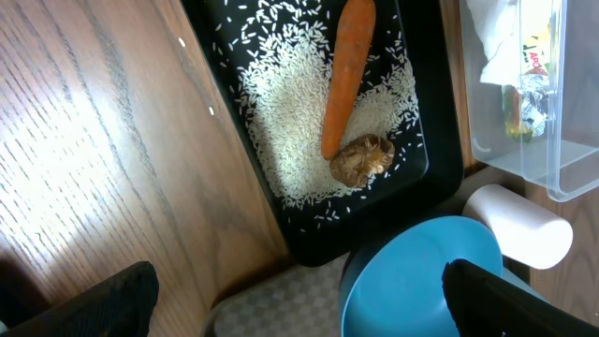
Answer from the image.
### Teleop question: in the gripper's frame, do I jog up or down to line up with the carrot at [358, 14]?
For pointing at the carrot at [358, 14], the required vertical shift in the gripper's frame is up.

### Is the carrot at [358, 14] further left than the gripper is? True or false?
False.

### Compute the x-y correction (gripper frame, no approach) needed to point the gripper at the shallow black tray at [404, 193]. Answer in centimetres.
Move the gripper 11cm to the right and 9cm down.

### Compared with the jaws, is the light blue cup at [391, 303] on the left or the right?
right

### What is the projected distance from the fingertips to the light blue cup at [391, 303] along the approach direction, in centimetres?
19cm along the approach axis.

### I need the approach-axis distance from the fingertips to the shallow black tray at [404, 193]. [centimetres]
Close to 21cm.

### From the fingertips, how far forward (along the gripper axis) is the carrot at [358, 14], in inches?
Close to 8in.

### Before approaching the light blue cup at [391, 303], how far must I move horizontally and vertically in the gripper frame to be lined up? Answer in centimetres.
The sideways and vertical offset from the gripper's axis to the light blue cup at [391, 303] is 11cm to the right and 24cm down.

